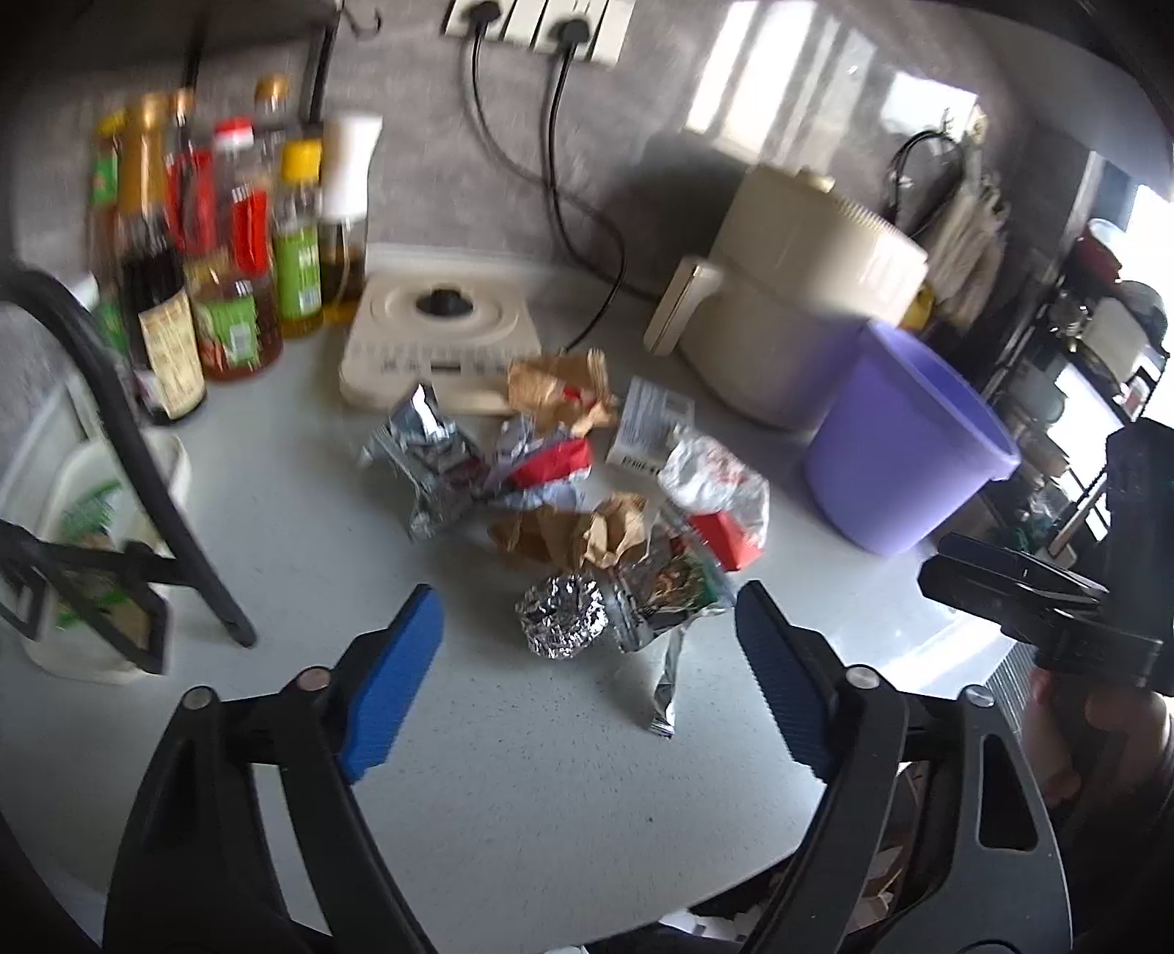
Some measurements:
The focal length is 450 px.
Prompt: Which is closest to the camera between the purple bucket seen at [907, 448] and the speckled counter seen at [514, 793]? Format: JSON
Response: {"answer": "speckled counter"}

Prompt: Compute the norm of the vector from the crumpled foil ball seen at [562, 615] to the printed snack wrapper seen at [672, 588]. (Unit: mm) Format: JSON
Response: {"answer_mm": 60}

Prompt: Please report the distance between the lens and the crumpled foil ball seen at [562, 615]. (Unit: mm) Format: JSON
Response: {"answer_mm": 214}

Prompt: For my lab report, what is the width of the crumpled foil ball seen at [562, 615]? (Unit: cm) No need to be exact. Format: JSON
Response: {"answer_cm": 4}

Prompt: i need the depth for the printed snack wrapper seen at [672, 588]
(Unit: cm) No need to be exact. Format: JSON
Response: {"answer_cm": 23}

